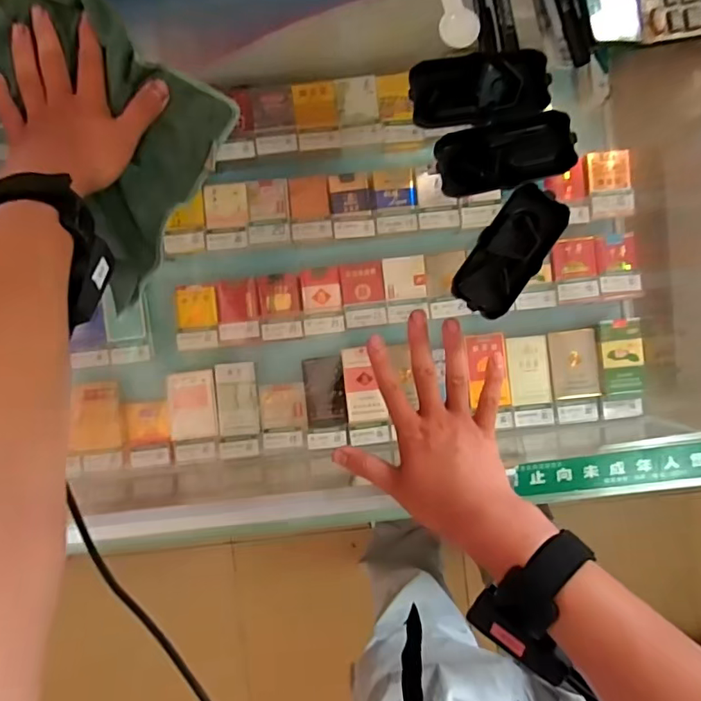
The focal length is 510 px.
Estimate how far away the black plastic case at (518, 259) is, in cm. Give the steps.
Opposite edges: (549, 193), (471, 310)
True size ≈ 11.4 cm
Size in the image = √((549 - 471)² + (310 - 193)²) = 141 px
Depth = focal length · true size / size in the image = 510 · 11.4 / 141 = 41.2 cm
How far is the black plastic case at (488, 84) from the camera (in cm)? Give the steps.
Opposite edges: (409, 99), (550, 76)
True size ≈ 11.6 cm
Size in the image = √((550 - 409)² + (99 - 76)²) = 143 px
Depth = focal length · true size / size in the image = 510 · 11.6 / 143 = 41.4 cm
